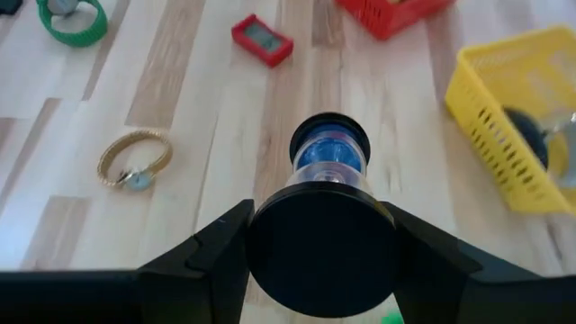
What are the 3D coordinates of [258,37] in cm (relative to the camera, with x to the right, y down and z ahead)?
(-3.2, -13.7, 31.5)

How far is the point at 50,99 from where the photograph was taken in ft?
0.96

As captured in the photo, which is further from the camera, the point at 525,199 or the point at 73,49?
the point at 73,49

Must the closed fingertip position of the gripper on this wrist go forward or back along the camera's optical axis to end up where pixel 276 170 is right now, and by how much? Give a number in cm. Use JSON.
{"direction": "forward", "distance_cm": 15.6}

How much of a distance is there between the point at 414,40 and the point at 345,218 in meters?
0.32

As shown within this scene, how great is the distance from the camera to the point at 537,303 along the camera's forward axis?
0.143ft

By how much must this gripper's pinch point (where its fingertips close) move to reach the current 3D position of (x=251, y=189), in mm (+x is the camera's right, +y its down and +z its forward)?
(-43, 4, 149)

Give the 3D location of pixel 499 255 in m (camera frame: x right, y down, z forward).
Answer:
(0.173, 0.075, 0.237)

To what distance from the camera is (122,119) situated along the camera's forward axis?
11.25 inches

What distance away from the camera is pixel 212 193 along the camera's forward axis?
10.11 inches

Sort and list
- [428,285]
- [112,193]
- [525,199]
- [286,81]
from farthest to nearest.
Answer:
[286,81] > [112,193] > [525,199] > [428,285]

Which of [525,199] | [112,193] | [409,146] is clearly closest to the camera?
[525,199]

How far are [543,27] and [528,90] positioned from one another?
111 millimetres

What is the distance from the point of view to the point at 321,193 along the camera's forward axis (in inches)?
3.06

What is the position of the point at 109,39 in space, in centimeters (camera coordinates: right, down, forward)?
(-20.1, -14.1, 32.7)

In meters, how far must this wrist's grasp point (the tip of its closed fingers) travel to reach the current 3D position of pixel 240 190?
0.16

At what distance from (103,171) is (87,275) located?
0.26 metres

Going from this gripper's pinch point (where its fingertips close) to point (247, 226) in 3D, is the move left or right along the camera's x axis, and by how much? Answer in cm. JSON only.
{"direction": "left", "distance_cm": 2.3}

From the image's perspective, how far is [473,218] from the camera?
0.25 metres

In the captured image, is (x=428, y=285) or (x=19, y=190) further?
(x=19, y=190)

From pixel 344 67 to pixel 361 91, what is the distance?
0.03 m

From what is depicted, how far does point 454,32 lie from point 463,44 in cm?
1.9

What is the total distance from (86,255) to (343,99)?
267 millimetres

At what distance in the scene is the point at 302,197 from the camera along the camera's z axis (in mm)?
79

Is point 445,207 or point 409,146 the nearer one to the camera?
point 445,207

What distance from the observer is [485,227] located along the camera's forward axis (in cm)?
24.6

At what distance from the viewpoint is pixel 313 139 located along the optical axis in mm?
150
